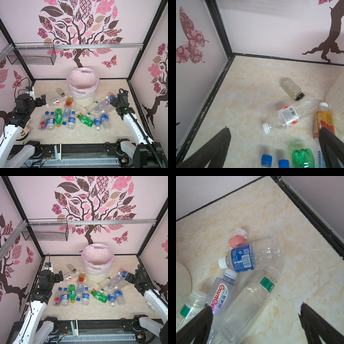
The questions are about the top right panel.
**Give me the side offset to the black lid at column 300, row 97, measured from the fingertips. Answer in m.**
I'd say 0.109 m to the right.

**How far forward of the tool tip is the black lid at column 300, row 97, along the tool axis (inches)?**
9.8 in ahead.

